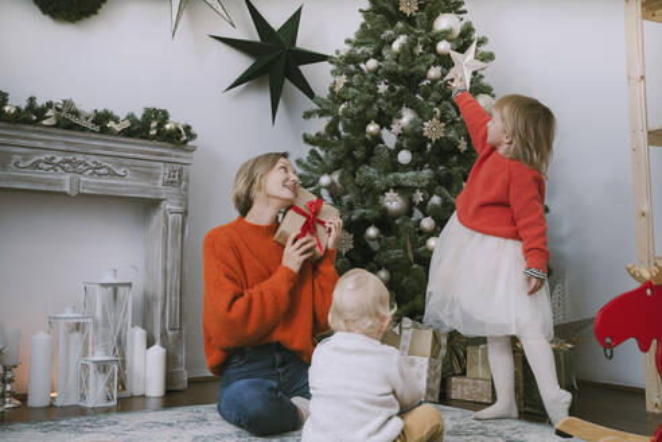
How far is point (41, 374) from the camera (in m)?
2.61
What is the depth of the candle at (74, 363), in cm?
265.4
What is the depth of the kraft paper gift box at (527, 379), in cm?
249.6
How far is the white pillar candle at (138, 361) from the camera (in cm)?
289.8
